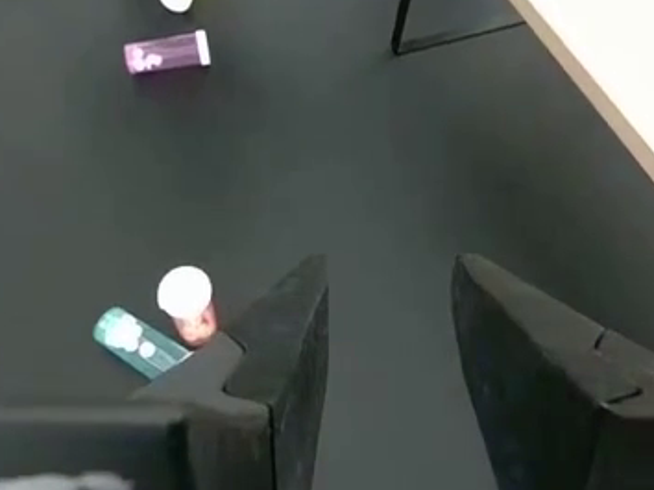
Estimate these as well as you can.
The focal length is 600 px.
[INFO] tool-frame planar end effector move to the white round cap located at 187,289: Left: 8.6 cm / down: 11.0 cm
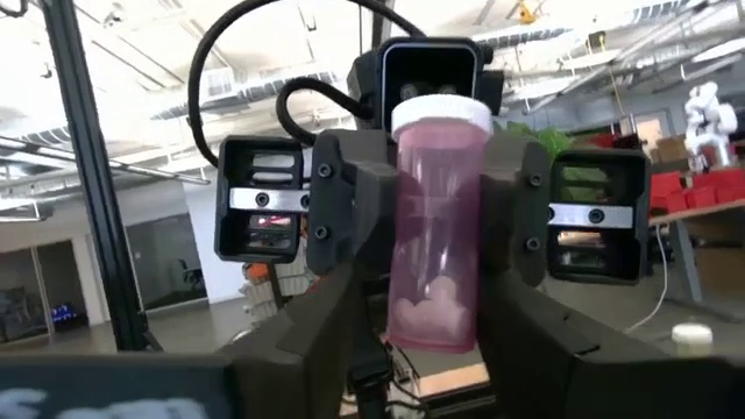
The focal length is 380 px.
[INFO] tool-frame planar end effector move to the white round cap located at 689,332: Right: 26.9 cm / down: 16.0 cm
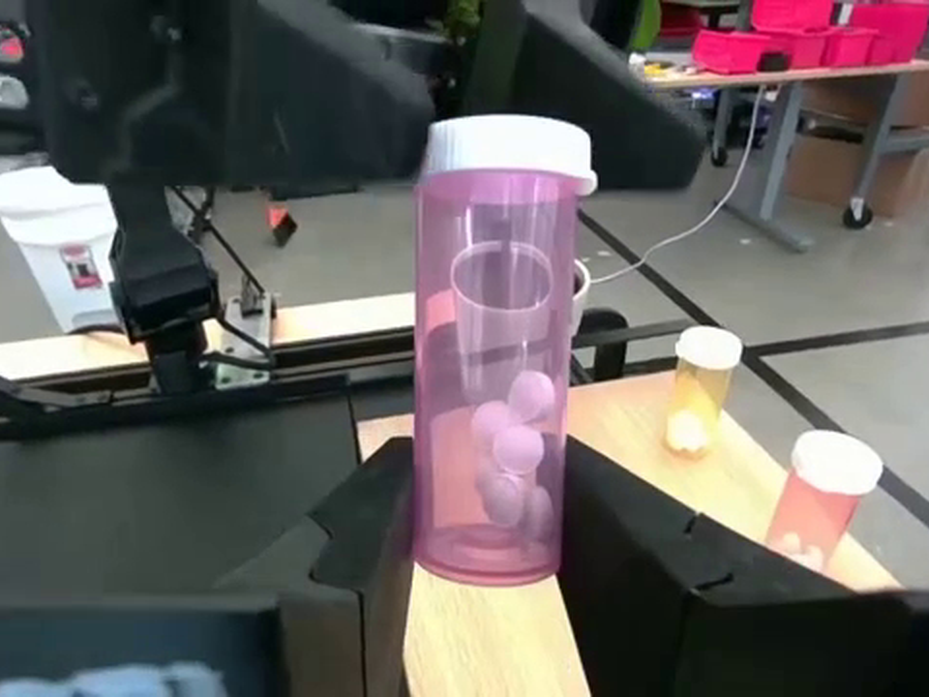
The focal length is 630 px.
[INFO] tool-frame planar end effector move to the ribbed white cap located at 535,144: Right: 0.6 cm / up: 5.2 cm
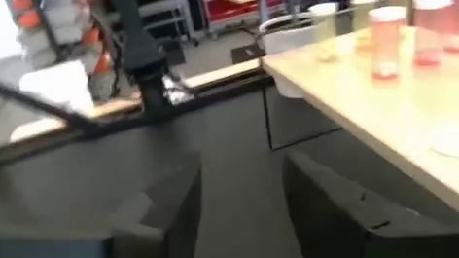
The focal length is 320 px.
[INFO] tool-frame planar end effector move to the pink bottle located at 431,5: Right: 18.7 cm / up: 4.4 cm
